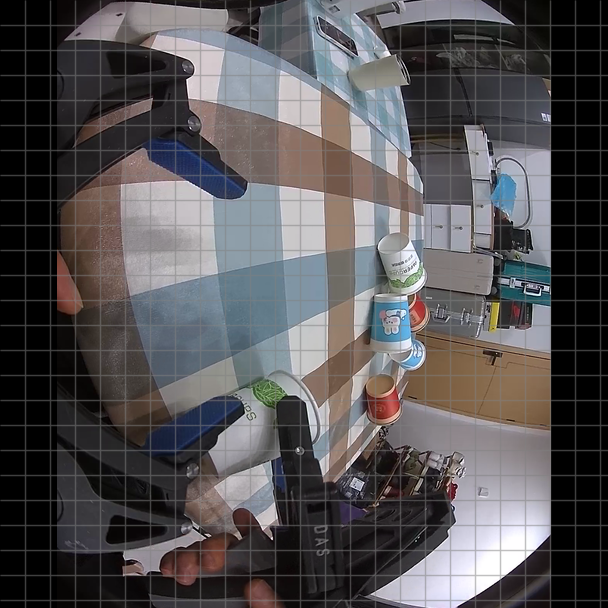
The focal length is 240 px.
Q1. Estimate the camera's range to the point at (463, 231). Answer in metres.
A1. 1.369

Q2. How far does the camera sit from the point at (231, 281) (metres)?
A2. 0.170

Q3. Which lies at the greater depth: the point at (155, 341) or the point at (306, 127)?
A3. point at (306, 127)

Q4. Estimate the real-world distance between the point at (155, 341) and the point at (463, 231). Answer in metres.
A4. 1.845

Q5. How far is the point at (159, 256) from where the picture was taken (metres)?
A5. 0.124

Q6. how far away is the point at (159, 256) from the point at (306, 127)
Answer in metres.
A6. 0.187

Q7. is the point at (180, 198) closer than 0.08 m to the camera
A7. No.

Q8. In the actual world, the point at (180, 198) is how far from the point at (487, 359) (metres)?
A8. 2.687

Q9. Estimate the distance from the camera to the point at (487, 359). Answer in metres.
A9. 1.846

